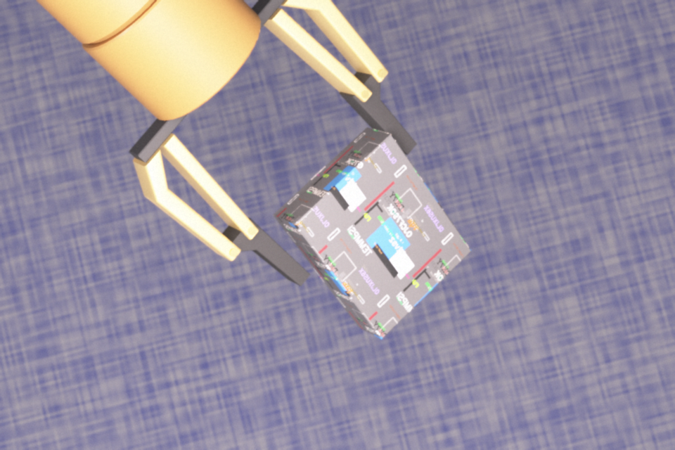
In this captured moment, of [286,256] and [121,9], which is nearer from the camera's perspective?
[121,9]

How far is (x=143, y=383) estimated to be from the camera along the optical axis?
3.511ft

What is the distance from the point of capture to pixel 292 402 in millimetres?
1068

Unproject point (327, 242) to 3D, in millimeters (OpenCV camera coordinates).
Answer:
(-6, 10, 752)

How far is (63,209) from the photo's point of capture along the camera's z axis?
1.088 meters

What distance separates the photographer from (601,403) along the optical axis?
1.069 m

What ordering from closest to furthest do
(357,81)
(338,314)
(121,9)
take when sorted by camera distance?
1. (121,9)
2. (357,81)
3. (338,314)

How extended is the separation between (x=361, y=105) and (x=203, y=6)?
12.0 cm

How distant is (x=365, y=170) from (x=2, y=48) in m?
0.463

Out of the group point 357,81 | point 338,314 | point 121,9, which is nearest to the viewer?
point 121,9

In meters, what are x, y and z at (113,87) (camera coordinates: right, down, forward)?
(-0.177, -0.109, 1.101)

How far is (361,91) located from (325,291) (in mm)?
355

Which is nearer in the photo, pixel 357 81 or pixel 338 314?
pixel 357 81

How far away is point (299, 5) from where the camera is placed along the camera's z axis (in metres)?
0.723

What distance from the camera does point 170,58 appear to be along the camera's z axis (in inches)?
26.40

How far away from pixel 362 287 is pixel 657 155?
41.4 centimetres

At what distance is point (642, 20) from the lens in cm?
111.0

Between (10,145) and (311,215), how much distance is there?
0.431 metres

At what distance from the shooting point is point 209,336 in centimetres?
107.5

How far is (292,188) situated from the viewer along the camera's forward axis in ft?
3.579

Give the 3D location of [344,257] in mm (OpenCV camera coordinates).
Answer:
(4, 18, 759)

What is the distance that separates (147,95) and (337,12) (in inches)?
4.50
